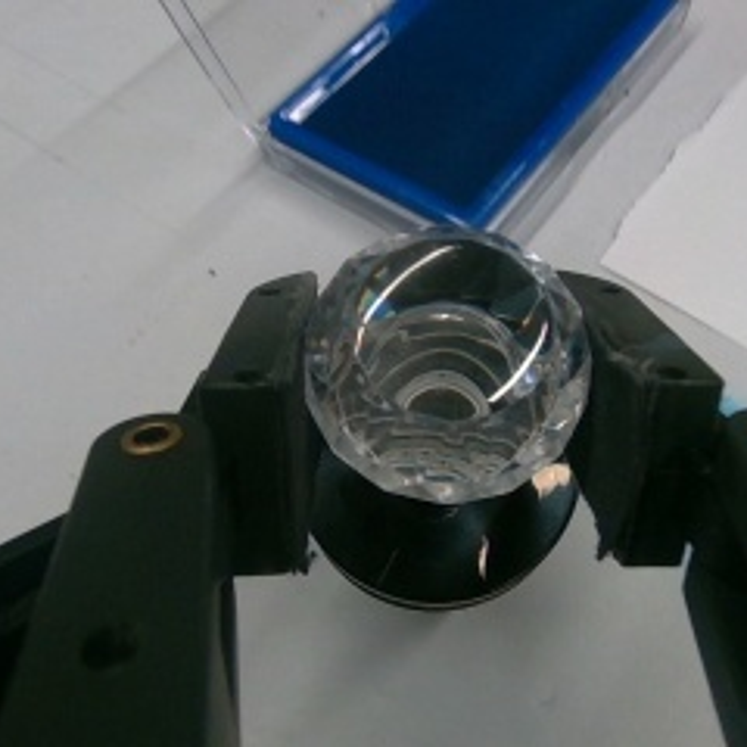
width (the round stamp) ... 1.5 inches
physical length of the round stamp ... 2.5 inches
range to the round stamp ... 4.0 inches
